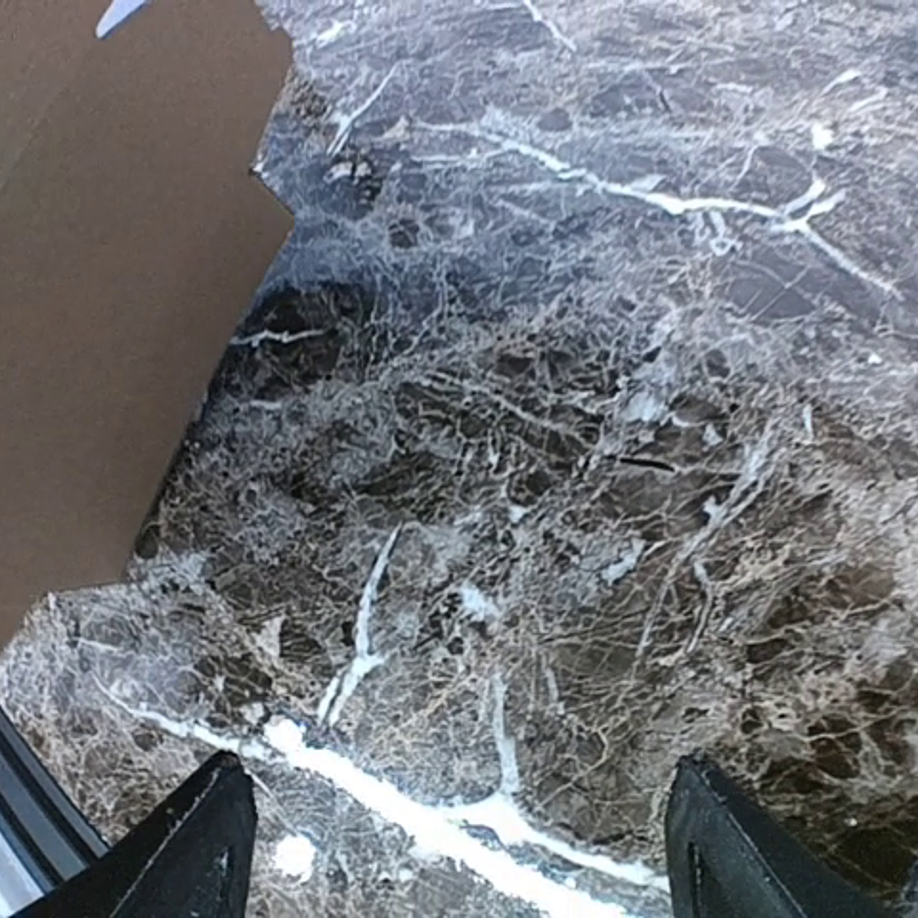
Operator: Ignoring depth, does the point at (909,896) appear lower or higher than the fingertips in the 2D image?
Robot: lower
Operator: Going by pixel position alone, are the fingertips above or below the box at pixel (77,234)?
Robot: below
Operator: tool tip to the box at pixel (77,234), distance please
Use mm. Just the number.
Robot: 176
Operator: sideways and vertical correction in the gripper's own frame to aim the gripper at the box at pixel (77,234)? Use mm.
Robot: left: 113 and up: 78
